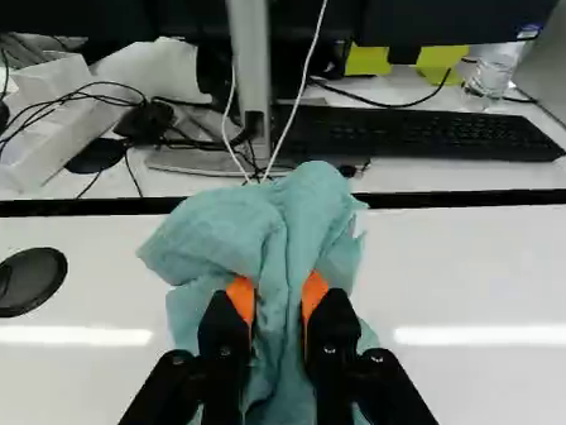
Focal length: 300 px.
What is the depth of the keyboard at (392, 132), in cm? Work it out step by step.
Actual size ≈ 40.2 cm
Endpoints: (290, 131), (544, 135)
Apparent size = sqrt((544 - 290)^2 + (135 - 131)^2) = 254 px
Depth = focal length * actual size / apparent size = 300 * 40.2 / 254 = 47.5 cm
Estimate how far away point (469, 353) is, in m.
0.28
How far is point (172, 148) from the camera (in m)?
0.46
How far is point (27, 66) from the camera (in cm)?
45.4
